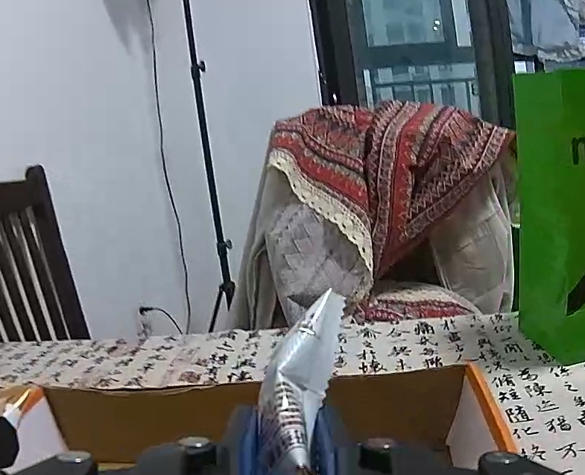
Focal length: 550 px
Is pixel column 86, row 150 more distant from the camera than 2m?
no

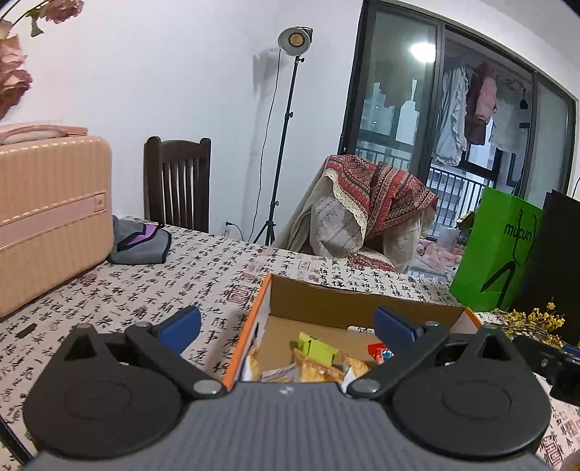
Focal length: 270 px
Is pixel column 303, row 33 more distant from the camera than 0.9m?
yes

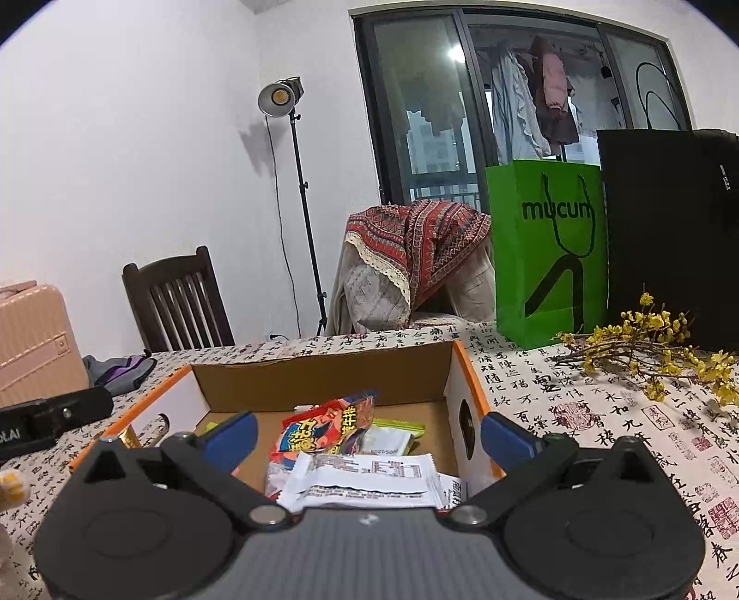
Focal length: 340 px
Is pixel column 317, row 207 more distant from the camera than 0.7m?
yes

